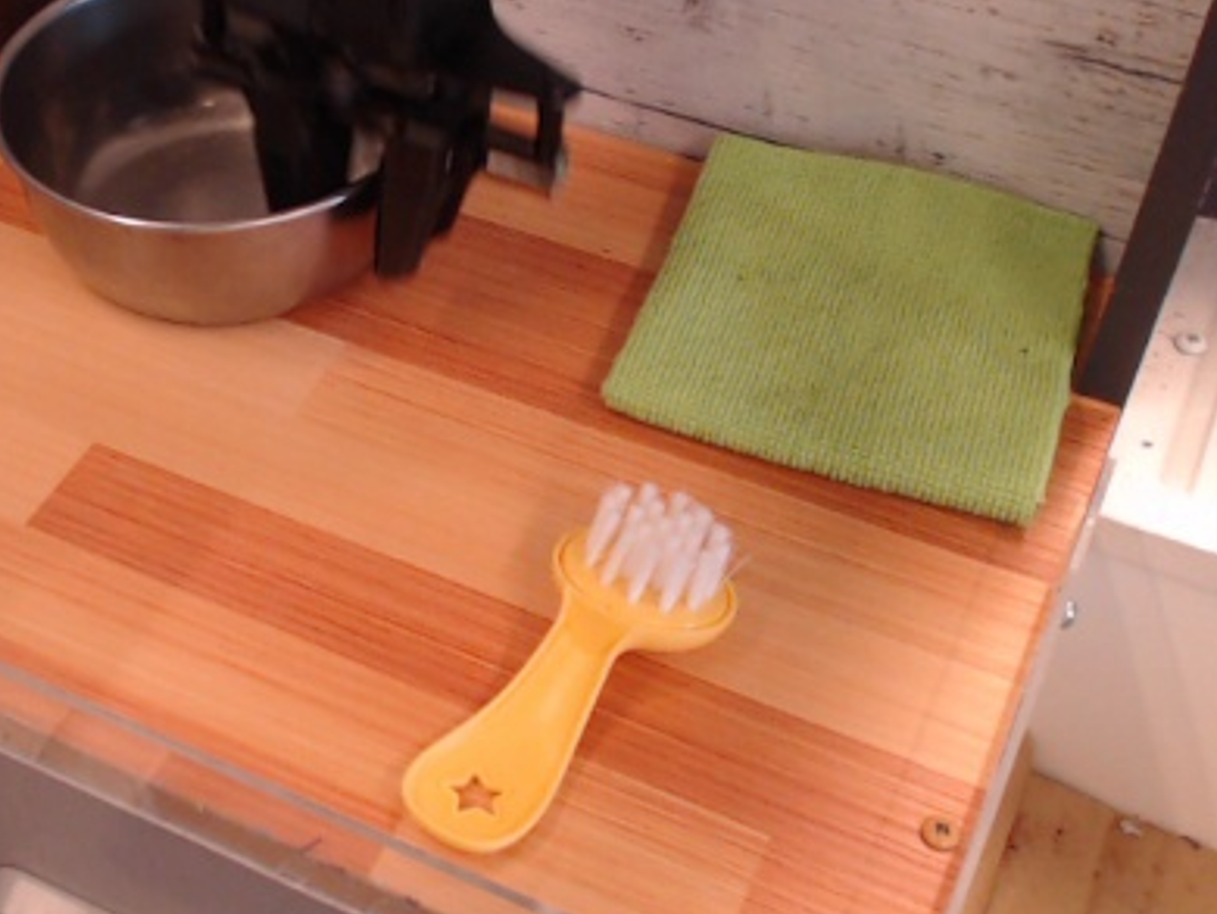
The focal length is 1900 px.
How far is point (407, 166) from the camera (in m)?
0.46
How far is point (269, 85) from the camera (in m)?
0.46
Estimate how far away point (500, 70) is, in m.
0.44
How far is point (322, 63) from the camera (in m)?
0.47
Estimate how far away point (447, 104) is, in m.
0.45
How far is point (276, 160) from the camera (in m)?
0.48
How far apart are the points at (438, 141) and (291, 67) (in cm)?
4.3
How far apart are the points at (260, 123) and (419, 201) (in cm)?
4.5
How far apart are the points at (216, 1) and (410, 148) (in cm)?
6.4
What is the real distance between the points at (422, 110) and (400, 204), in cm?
2.4
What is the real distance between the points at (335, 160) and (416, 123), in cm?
5.2
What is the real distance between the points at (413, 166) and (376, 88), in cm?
2.3
